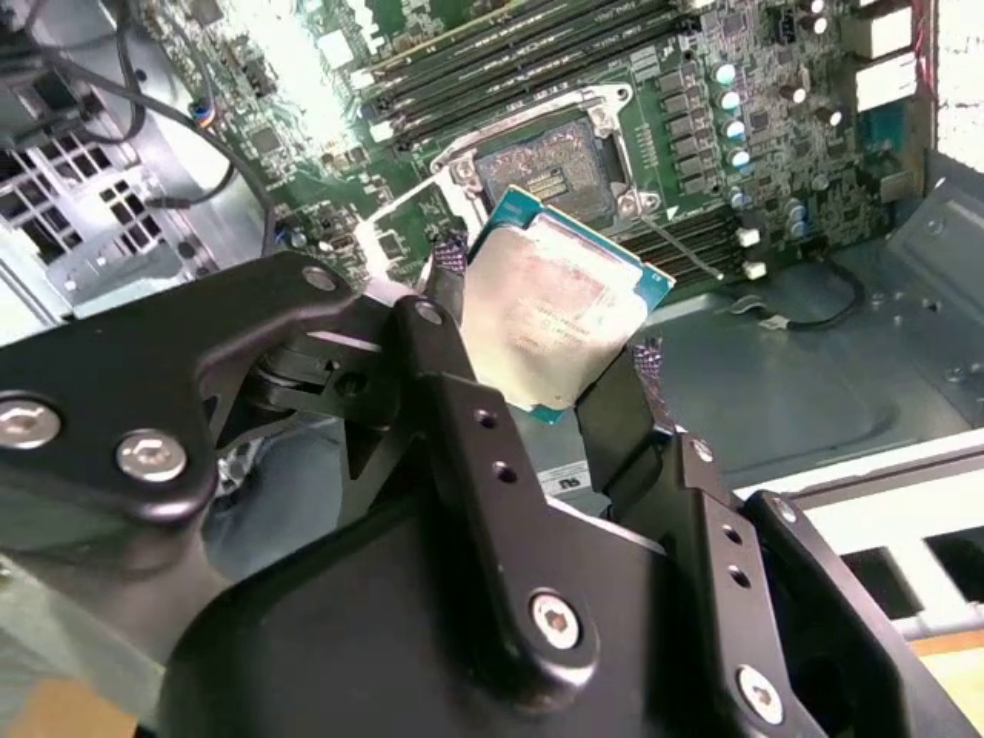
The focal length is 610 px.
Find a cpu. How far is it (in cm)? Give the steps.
Location: (561, 308)
Edge pixels: (468, 267), (615, 354)
Span in the image = √((615 - 468)² + (354 - 267)²) = 171 px
True span ≈ 4.1 cm
Distance from the camera = focal length · true span / span in the image = 610 · 4.1 / 171 = 14.6 cm
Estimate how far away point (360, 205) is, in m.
0.32
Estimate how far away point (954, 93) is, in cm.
23.6
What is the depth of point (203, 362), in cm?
7.7
